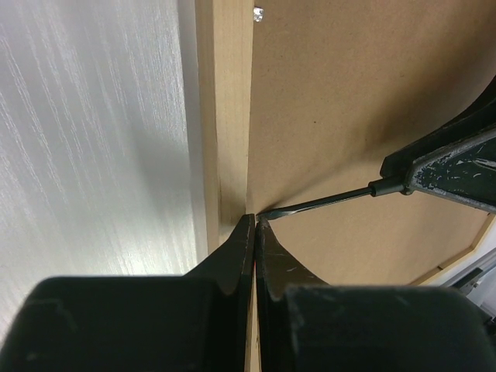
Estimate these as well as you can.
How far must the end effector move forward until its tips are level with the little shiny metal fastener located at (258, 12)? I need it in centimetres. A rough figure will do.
4 cm
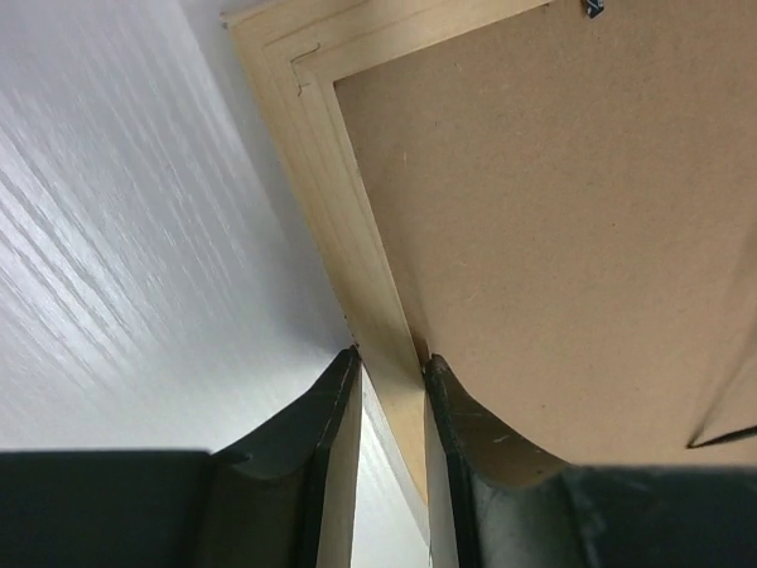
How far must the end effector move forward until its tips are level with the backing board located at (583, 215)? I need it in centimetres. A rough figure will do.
3 cm
